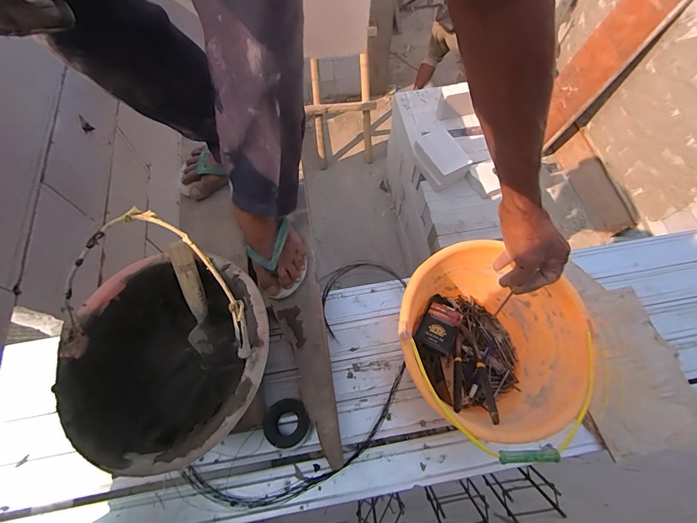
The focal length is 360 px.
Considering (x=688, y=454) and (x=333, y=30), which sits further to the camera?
(x=688, y=454)

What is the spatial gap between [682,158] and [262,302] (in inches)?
100.26

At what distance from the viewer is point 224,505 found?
0.624 m

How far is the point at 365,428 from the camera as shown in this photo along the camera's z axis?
2.245 ft

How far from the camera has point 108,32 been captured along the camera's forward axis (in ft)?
1.515

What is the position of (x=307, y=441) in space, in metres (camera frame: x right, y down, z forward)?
(-0.075, 0.330, 0.666)

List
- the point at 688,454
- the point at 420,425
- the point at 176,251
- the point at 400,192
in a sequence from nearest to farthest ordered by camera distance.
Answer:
the point at 176,251, the point at 420,425, the point at 688,454, the point at 400,192

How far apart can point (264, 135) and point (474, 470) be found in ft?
2.171

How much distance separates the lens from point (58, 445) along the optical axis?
2.384ft

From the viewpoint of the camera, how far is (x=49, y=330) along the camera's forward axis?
0.737 metres

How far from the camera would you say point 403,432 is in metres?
0.677

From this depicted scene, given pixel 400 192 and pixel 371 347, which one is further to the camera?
pixel 400 192

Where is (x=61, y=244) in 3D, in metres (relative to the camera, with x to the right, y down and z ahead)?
(-0.571, -0.034, 0.721)

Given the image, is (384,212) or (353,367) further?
(384,212)

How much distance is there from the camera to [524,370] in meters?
0.677

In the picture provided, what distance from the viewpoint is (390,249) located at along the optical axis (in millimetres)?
2658

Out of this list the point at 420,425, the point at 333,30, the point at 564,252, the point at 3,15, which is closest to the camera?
the point at 3,15

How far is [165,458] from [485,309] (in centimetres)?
59.9

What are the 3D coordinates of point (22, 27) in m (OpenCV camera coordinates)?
(-0.309, -0.221, 0.343)

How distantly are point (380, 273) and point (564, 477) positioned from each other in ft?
4.762

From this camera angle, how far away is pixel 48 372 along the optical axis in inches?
30.19

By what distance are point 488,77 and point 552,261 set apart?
0.243 meters

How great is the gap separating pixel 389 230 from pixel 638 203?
160.0 centimetres
